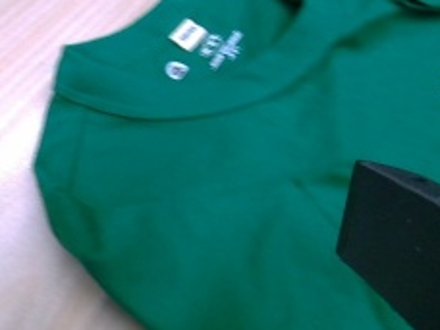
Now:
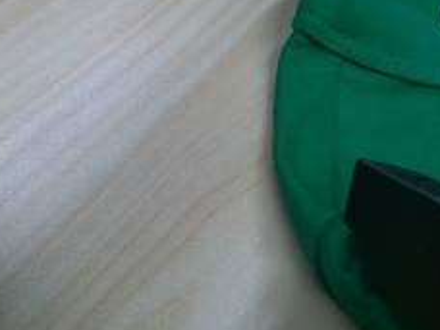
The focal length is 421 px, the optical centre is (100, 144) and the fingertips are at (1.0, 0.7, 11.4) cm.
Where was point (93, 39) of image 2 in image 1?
out of view
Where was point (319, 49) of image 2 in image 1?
[69, 103]
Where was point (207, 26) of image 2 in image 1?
[8, 95]
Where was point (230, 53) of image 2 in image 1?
[20, 113]
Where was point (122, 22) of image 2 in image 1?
out of view
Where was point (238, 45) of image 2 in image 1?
[26, 106]
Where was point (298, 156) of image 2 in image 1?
[48, 175]
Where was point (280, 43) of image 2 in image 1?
[49, 101]
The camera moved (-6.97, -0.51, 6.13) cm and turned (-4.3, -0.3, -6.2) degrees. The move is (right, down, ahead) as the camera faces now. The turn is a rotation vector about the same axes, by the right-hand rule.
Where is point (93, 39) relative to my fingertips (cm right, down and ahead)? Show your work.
In image 1: out of view, so can't triangulate
Depth by eye: about 12.5 cm
Right of the camera = (x - centre x) * depth / focal length = (93 - 100) * 12.5 / 421 = -0.2 cm
Down from the camera = (y - centre y) * depth / focal length = (39 - 144) * 12.5 / 421 = -3.1 cm
Offset = (right, down, depth) - fingertips = (-0.2, -3.1, 12.5) - (1.0, 0.7, 11.4) = (-1.2, -3.8, 1.1) cm
Between the fingers? no
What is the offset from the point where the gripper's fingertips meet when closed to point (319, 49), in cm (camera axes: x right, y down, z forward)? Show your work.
In image 1: (69, 103)
Lens distortion: small
Without the rotation = (69, 103) rotated by (4.3, 0.3, 6.2) degrees = (77, 68)
Disparity in x = 77 - 319 = -242 px
Pixels from centre = 77 - 100 = -23 px
Depth = (focal length * move right - pixels from centre * move ahead) / disparity = (421 * (-6.97) - (-23) * 6.13) / (-242) = (-2934.37 - (-140.99)) / (-242) = -2793.38 / (-242) = 11.5 cm
Right of the camera = (x - centre x) * depth / focal length = (319 - 100) * 11.5 / 421 = 6.0 cm
Down from the camera = (y - centre y) * depth / focal length = (49 - 144) * 11.5 / 421 = -2.6 cm
Offset = (right, down, depth) - fingertips = (6.0, -2.6, 11.5) - (1.0, 0.7, 11.4) = (5.0, -3.3, 0.1) cm
Between the fingers? no
